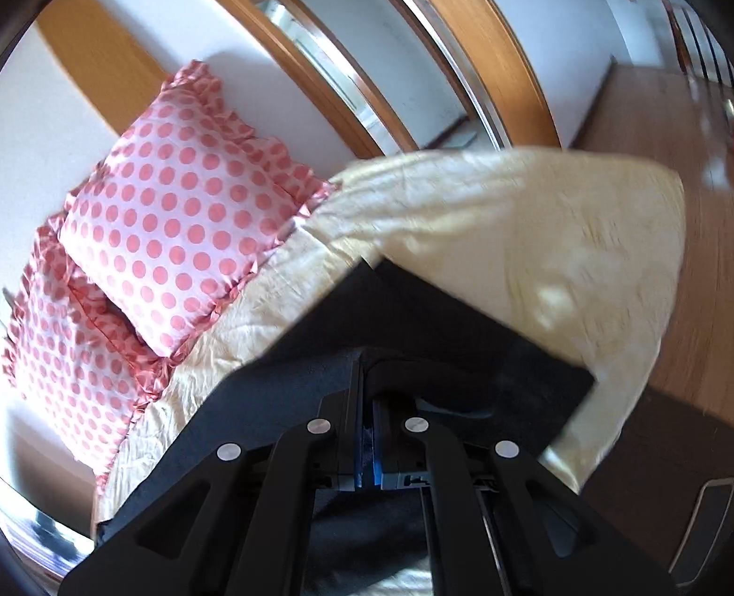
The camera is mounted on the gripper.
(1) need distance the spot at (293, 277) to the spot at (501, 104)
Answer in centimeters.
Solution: About 137.8cm apart.
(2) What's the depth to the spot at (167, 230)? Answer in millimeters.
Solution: 351mm.
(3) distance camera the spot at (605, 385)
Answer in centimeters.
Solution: Depth: 8.6cm.
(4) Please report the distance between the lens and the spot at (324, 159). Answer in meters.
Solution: It's about 0.586m away.
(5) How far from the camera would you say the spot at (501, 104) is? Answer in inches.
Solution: Maybe 41.4in.
